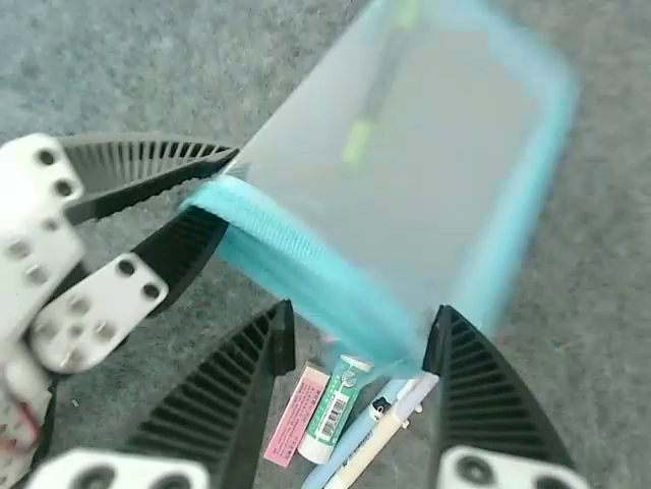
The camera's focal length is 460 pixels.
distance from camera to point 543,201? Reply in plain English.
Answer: Relative to the camera, point 543,201 sits at a depth of 29.4 cm.
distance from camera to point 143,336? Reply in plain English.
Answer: Relative to the camera, point 143,336 sits at a depth of 27.5 cm.
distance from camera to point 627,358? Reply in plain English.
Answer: Relative to the camera, point 627,358 sits at a depth of 29.7 cm.
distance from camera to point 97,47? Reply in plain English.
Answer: Relative to the camera, point 97,47 sits at a depth of 27.3 cm.
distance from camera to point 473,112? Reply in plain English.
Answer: Relative to the camera, point 473,112 sits at a depth of 28.8 cm.
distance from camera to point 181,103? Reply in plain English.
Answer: Relative to the camera, point 181,103 sits at a depth of 27.7 cm.
